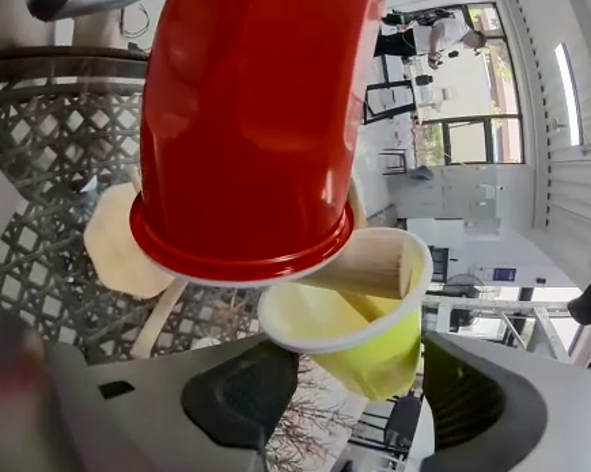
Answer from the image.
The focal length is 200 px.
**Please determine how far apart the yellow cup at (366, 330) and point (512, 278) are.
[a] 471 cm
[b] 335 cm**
a

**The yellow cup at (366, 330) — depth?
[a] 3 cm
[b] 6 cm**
b

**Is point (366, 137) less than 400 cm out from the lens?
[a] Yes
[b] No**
a

